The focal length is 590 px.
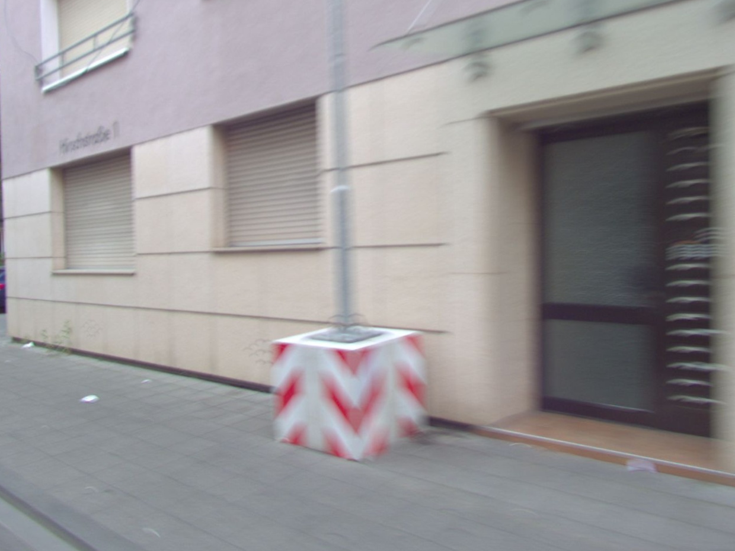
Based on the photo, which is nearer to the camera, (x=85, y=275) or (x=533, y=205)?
(x=533, y=205)

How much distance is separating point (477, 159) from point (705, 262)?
5.38 ft

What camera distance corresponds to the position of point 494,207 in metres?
4.32

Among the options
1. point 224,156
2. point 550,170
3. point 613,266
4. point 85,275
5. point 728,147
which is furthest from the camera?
point 85,275

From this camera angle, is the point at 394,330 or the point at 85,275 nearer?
the point at 394,330

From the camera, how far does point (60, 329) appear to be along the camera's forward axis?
8.54 meters

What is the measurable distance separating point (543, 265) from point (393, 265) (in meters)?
1.18

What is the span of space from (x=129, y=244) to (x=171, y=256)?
4.53 feet

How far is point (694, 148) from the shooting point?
13.4 ft

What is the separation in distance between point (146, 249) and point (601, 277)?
16.9ft

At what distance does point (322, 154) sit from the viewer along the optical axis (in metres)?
5.58

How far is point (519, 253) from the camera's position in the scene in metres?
4.59

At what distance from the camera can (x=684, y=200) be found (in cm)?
413

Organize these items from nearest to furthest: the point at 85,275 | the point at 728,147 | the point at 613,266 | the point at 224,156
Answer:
the point at 728,147 → the point at 613,266 → the point at 224,156 → the point at 85,275

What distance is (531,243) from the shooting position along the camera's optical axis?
183 inches

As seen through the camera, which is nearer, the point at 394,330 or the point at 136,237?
the point at 394,330

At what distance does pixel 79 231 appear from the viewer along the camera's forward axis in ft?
28.3

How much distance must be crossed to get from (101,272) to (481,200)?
5.62 meters

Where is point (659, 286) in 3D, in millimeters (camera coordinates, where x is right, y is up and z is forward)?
(2016, -74, 4236)

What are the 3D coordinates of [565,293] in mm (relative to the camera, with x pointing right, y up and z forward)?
(1536, -134, 4710)

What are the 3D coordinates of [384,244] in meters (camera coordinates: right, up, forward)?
(0.14, 0.25, 4.87)

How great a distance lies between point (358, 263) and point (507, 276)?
4.09ft

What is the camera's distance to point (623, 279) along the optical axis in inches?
173
